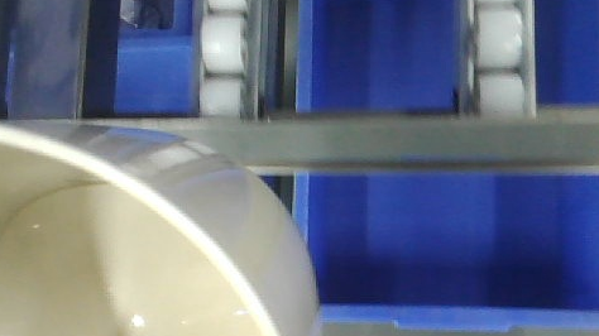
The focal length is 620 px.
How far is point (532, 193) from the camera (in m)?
0.885
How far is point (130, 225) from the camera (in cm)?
16.2
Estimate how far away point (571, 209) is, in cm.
81.3
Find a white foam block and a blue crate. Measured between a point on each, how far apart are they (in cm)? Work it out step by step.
White foam block: pixel (223, 33), depth ≈ 34.0 cm
Blue crate: pixel (450, 252), depth ≈ 91.1 cm
Offset across the image ≈ 27.5 cm
Depth offset = 91.1 − 34.0 = 57.1 cm
Total distance = √(offset across the image² + depth offset²) = √(27.5² + 57.1²) = 63.4 cm
